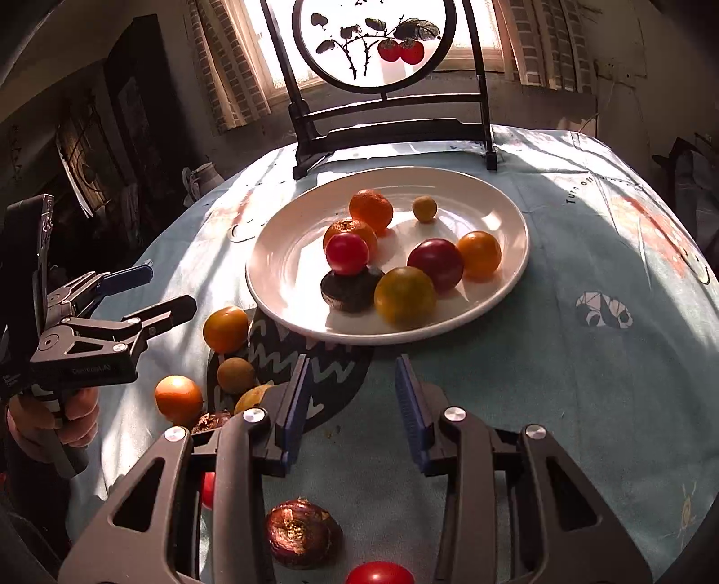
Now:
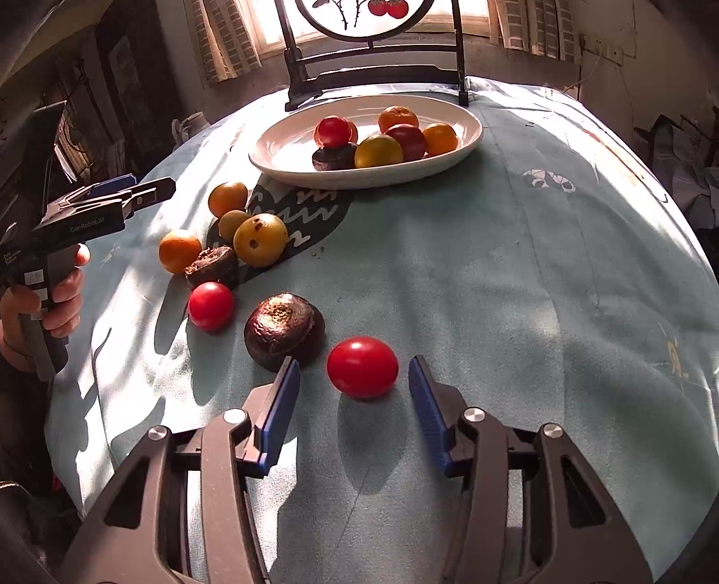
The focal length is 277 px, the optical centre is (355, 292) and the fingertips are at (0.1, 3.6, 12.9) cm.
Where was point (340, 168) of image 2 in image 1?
[356, 311]
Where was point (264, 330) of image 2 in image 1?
[280, 549]
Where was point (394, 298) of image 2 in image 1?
[417, 503]
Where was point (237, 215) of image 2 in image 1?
[237, 367]
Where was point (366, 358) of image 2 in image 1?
out of view
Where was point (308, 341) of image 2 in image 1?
[325, 557]
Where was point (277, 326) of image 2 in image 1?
[292, 546]
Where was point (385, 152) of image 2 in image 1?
[413, 299]
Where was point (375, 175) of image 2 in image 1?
[400, 337]
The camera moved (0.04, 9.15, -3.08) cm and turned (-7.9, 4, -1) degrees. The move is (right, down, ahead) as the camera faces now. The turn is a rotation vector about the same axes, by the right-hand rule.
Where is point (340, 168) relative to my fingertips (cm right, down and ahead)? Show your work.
Match in image 1: (356, 311)
Lens distortion: too large to triangulate
Depth by eye ≈ 22.5 cm
Right of the camera ≈ -1.3 cm
Down from the camera ≈ -10.9 cm
Offset = (right, down, depth) − fingertips = (-1.3, -10.9, 22.5) − (0.1, 3.6, 12.9) = (-1.4, -14.5, 9.6) cm
Is that point where the fingertips would close? no
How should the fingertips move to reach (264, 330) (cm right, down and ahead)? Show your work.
Match in image 1: (280, 549)
Lens distortion: too large to triangulate
Depth by eye ≈ 13.1 cm
Right of the camera ≈ -4.5 cm
Down from the camera ≈ 1.9 cm
Offset = (right, down, depth) − fingertips = (-4.5, 1.9, 13.1) − (0.1, 3.6, 12.9) = (-4.6, -1.7, 0.2) cm
Is that point where the fingertips would close? maybe
